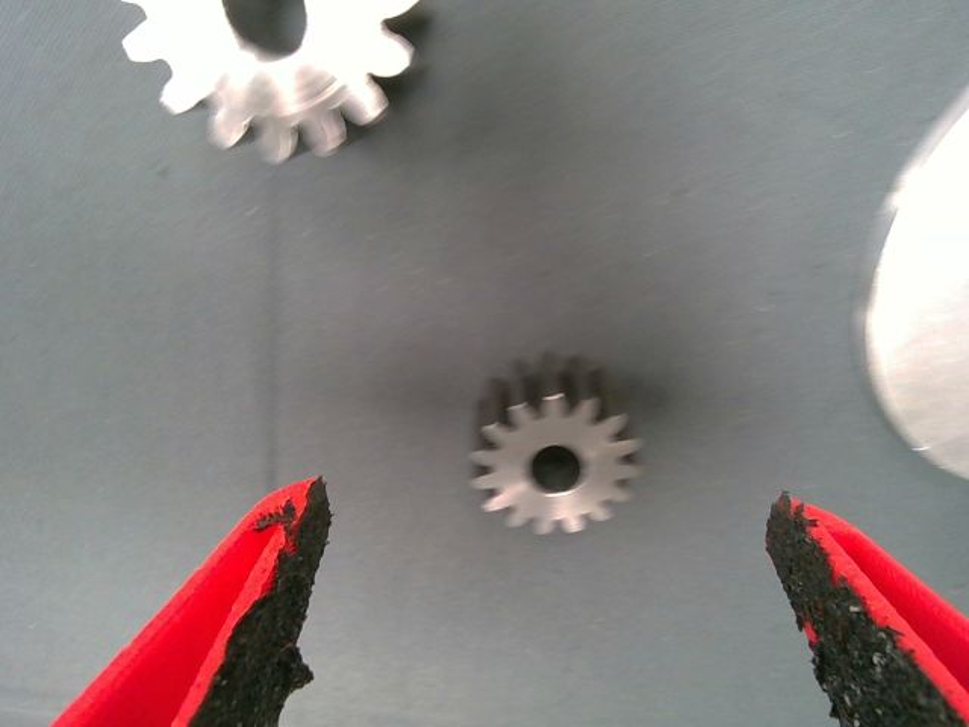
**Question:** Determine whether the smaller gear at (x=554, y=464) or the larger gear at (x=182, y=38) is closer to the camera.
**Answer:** larger gear

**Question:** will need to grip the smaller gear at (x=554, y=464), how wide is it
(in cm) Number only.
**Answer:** 3.7

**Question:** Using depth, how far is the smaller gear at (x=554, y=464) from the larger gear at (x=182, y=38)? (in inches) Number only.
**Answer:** 4.8

